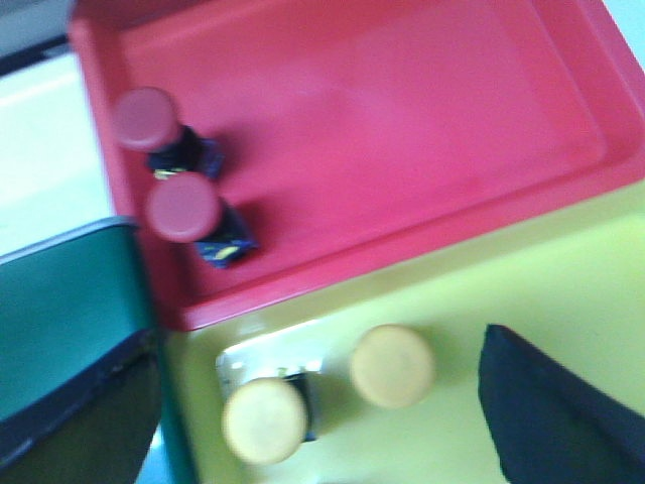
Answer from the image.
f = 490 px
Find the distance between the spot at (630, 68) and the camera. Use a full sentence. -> In camera coordinates, the spot at (630, 68) has a depth of 292 millimetres.
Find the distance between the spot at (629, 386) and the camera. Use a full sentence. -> In camera coordinates, the spot at (629, 386) has a depth of 282 millimetres.
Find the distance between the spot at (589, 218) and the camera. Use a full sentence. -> In camera coordinates, the spot at (589, 218) has a depth of 294 millimetres.
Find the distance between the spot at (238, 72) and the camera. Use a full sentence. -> In camera coordinates, the spot at (238, 72) has a depth of 361 millimetres.
